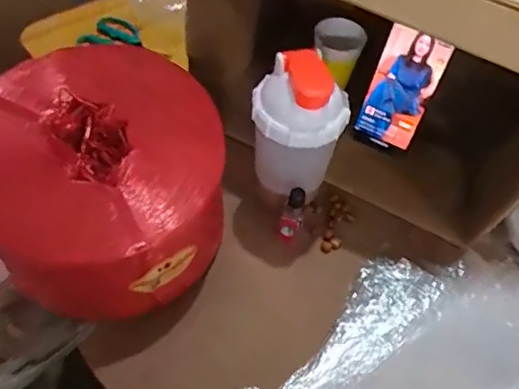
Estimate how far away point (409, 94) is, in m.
0.606
